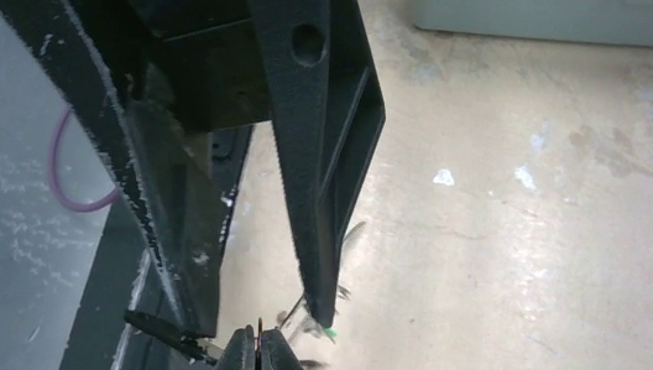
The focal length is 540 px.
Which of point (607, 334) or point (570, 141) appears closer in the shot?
point (607, 334)

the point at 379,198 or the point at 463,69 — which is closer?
the point at 379,198

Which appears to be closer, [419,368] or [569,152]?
[419,368]

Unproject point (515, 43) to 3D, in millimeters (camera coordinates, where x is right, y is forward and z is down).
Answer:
(180, 551, -135)

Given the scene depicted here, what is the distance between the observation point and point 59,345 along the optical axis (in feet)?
1.40

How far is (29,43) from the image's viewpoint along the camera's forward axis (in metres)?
0.13

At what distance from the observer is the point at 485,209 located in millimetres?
488

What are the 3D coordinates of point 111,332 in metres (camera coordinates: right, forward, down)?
(-0.181, 0.430, 0.124)

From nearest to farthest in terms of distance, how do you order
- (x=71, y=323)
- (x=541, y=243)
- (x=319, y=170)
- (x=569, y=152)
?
(x=319, y=170)
(x=71, y=323)
(x=541, y=243)
(x=569, y=152)

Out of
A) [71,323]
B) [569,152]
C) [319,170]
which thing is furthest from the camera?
[569,152]

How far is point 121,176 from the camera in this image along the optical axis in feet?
0.48

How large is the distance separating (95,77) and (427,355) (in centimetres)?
37.3

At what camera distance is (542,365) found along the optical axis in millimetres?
440

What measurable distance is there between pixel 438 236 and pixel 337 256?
0.33 meters

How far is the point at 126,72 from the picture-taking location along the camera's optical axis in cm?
14.6

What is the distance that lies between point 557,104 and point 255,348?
48.5 centimetres

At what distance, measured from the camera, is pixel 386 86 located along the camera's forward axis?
1.746ft

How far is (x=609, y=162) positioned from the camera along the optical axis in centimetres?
50.7

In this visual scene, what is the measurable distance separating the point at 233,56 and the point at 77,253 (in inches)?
14.22

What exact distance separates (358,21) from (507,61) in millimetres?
430

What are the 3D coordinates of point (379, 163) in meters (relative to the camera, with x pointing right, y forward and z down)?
(0.046, 0.501, -0.018)

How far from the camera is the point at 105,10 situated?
0.464ft

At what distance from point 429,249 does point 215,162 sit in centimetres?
20.7
